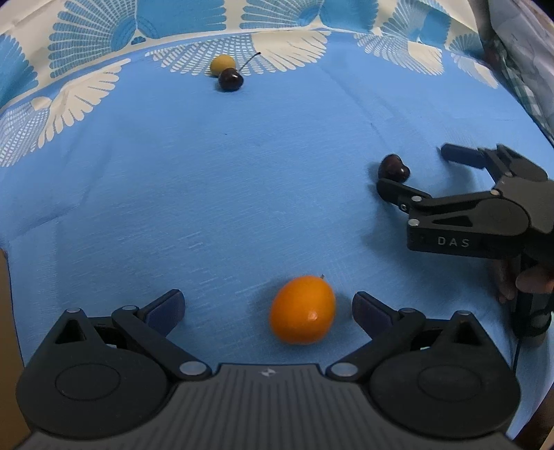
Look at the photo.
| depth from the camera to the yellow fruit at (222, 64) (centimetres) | 23.5 |
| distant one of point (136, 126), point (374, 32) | point (374, 32) |
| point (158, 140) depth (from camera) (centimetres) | 20.1 |
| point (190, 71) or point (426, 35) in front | point (190, 71) |
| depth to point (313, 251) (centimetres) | 16.9 |
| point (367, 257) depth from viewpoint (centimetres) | 17.0 |
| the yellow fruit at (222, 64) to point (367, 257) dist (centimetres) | 24.2 |
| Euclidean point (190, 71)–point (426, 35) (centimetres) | 58.0 |
